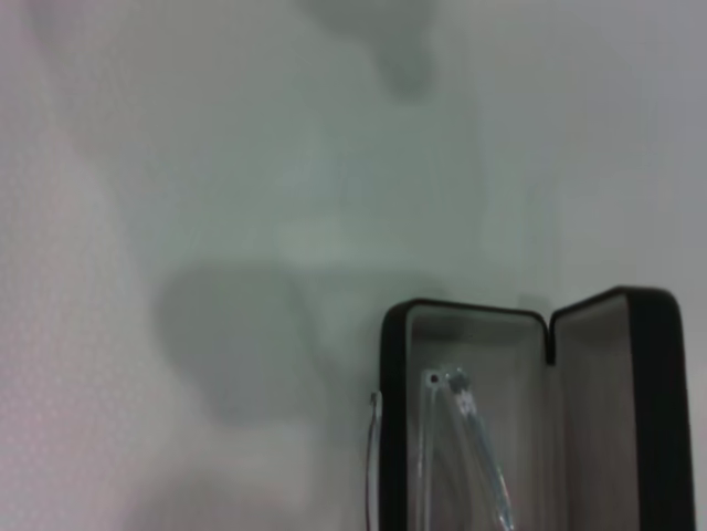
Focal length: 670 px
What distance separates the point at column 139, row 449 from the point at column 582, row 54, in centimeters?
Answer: approx. 26.8 cm
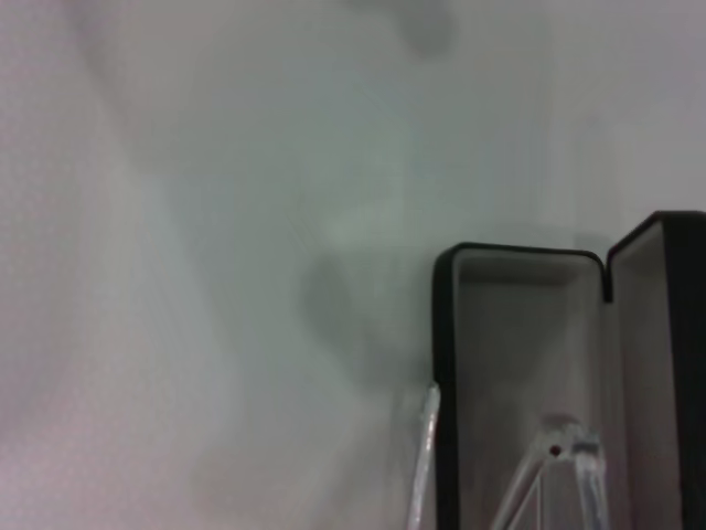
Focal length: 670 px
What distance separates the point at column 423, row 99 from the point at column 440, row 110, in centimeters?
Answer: approx. 0.8 cm
